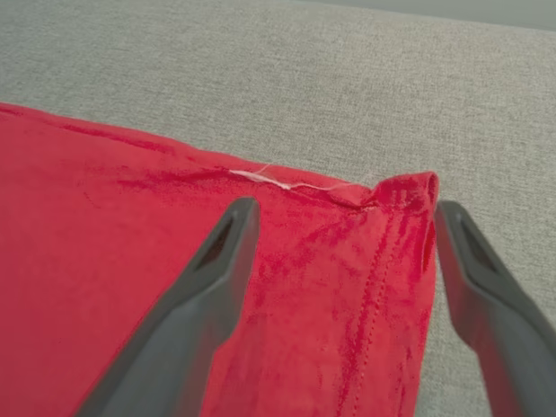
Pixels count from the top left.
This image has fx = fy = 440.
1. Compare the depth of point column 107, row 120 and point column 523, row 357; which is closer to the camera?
Point column 523, row 357
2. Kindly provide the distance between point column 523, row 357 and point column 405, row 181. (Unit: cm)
11.9 cm
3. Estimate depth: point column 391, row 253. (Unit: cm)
16.3 cm
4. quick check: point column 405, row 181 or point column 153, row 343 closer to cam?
Point column 153, row 343
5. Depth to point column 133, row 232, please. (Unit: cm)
18.3 cm
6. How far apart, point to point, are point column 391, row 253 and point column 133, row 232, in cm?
10.1 cm
